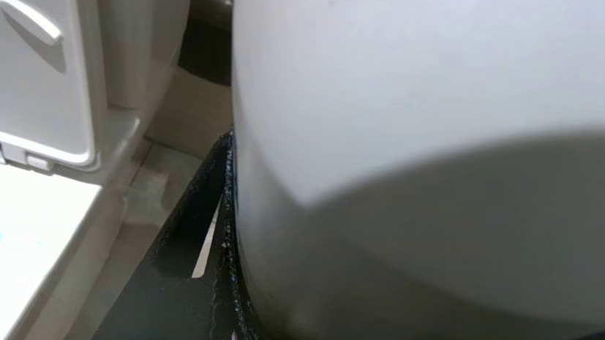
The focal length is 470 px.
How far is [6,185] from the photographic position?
1.399 feet

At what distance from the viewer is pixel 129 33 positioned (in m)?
0.377

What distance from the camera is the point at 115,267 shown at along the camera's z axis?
0.834 meters

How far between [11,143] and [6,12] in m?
0.139

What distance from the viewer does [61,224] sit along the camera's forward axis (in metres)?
0.427

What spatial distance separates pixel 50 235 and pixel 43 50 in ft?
0.566

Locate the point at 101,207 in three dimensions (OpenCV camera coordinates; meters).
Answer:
(-0.203, 0.037, 0.470)

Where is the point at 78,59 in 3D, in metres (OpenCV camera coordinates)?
(-0.163, -0.081, 0.338)

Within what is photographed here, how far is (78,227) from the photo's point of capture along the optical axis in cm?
43.3

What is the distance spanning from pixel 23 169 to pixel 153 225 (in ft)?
1.553

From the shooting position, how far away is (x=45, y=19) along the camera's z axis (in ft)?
1.040

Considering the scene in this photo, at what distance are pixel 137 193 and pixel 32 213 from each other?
1.660 feet

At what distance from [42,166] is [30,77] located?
0.104m

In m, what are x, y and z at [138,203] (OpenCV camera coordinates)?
(-0.321, 0.065, 0.913)

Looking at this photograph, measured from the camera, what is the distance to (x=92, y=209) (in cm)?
44.7

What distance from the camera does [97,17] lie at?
1.104 ft

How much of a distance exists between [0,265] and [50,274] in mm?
40

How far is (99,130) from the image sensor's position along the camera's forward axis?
404 mm
